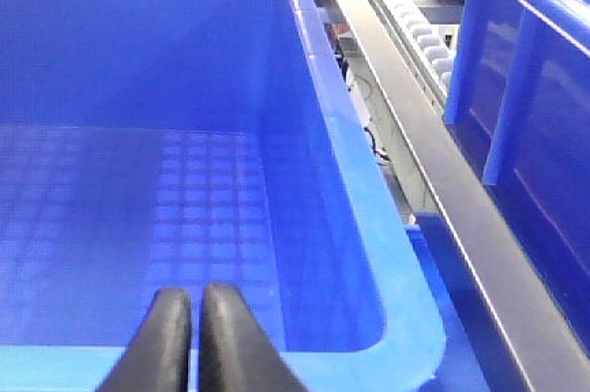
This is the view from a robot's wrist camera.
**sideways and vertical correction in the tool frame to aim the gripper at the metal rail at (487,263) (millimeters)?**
Right 162 millimeters; down 118 millimeters.

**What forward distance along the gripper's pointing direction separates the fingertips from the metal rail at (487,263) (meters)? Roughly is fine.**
0.23 meters.

